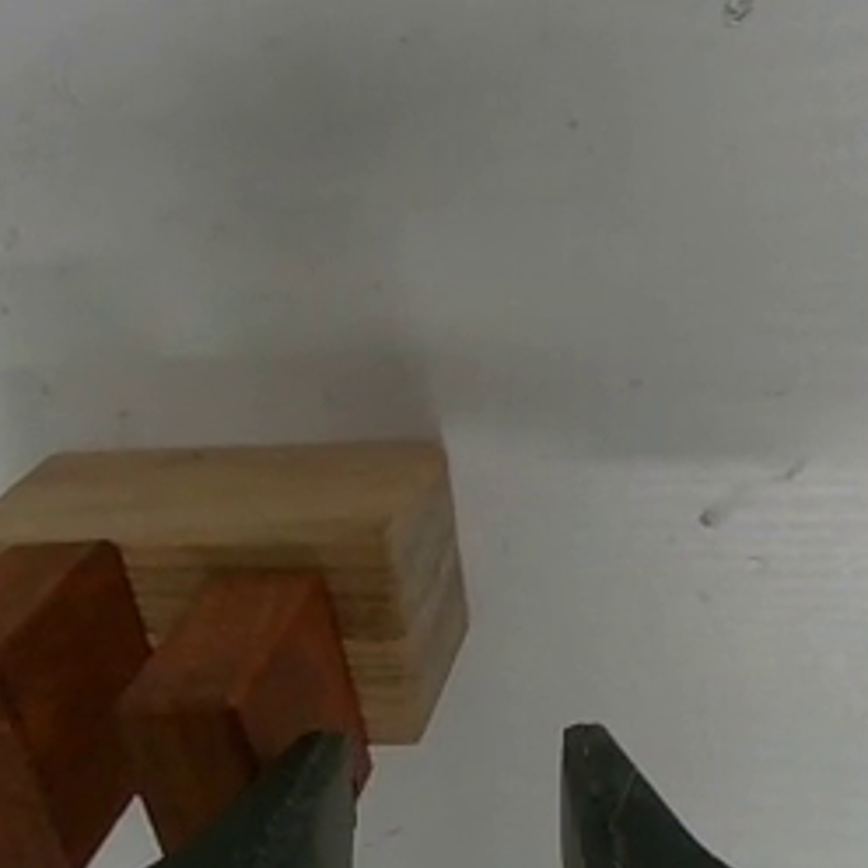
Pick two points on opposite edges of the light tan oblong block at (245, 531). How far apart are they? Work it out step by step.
Actual span: about 6.3 cm
Endpoints: (50, 458), (466, 614)
Span in pixels = sqrt((466 - 50)^2 + (614 - 458)^2) = 444 px
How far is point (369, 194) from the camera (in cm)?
17.2
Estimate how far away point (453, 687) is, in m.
0.205
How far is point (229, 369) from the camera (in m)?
0.187
